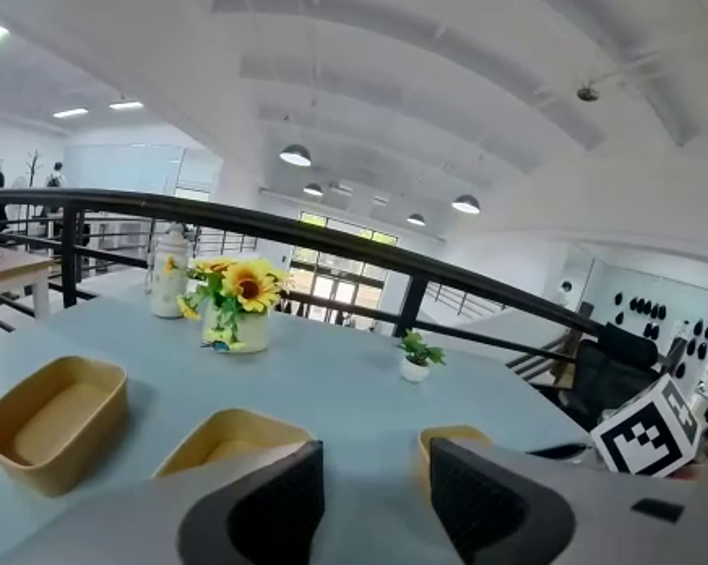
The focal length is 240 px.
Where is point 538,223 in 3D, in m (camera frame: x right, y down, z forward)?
(3.252, -1.181, 3.791)

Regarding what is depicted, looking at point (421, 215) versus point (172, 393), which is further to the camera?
point (421, 215)

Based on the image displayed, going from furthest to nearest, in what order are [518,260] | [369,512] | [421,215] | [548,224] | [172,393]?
[421,215] → [518,260] → [548,224] → [172,393] → [369,512]

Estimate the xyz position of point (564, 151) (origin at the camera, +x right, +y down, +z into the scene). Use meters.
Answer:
(3.270, -2.259, 3.054)

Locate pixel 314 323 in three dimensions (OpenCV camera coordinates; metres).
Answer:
(-0.111, 0.113, 0.675)

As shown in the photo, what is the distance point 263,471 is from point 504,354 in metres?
3.312

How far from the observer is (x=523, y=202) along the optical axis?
4.148 metres

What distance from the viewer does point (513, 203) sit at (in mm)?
4378

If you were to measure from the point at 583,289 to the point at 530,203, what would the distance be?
1.919 m

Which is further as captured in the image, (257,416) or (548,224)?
(548,224)

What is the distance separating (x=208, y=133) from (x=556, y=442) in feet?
17.064

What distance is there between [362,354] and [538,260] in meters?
4.705

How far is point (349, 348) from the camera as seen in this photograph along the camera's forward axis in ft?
1.878

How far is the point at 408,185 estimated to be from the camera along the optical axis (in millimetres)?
5547

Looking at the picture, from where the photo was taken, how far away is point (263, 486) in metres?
0.062

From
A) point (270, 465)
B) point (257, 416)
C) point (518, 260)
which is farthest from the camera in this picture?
point (518, 260)

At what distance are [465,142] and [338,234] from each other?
171.97 inches

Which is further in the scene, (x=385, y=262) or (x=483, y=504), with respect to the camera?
(x=385, y=262)

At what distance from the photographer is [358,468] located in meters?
0.228

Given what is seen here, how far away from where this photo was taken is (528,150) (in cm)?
340.1

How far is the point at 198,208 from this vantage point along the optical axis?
0.712 meters

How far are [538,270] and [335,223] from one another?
4835 millimetres

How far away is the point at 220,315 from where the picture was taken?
1.157ft
